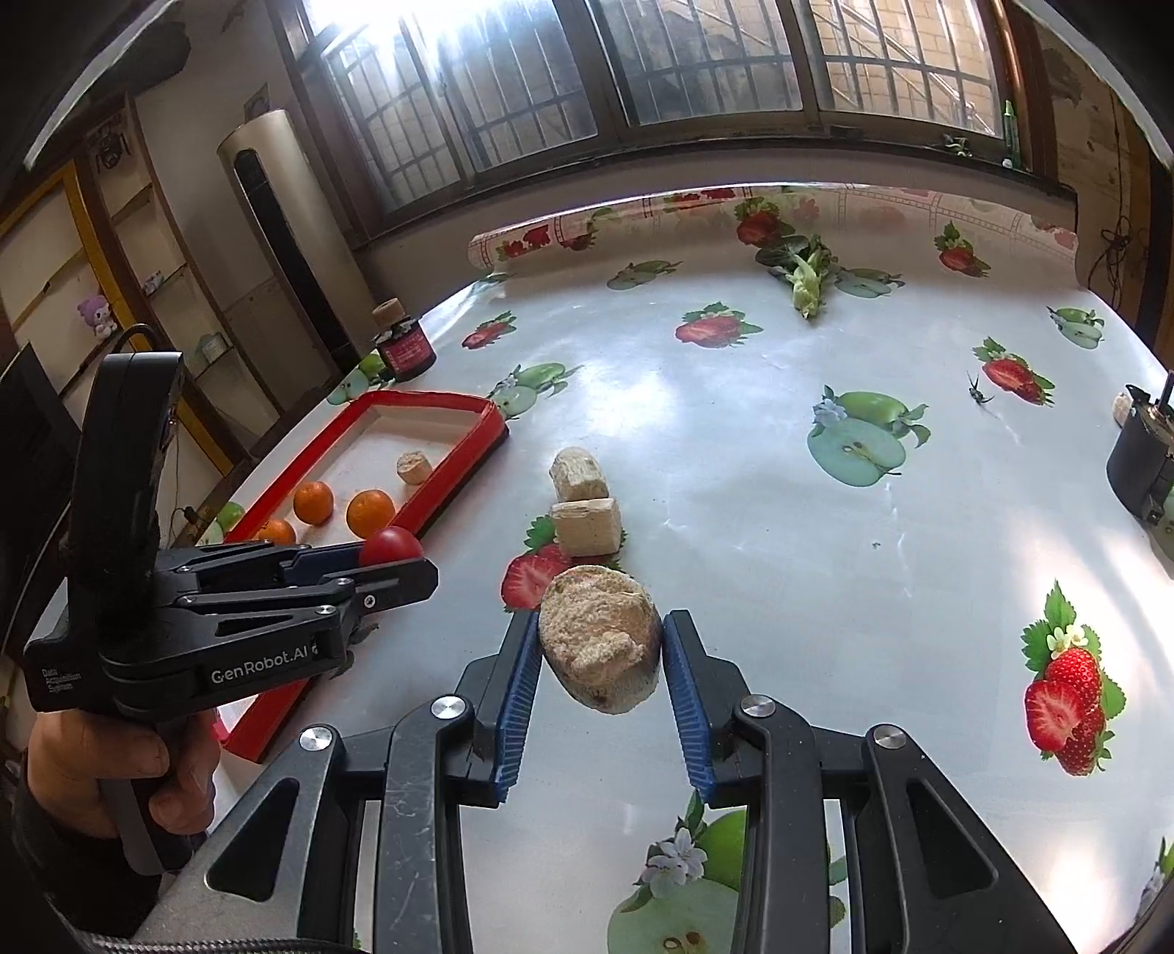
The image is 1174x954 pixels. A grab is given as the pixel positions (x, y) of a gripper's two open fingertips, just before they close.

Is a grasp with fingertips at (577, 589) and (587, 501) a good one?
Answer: Yes

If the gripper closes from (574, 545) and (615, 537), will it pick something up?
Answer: No

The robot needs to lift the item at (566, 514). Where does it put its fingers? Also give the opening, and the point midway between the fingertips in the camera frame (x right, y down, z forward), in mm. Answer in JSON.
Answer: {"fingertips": [[539, 552], [652, 528]], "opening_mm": 60, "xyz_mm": [-2, 18, 226]}

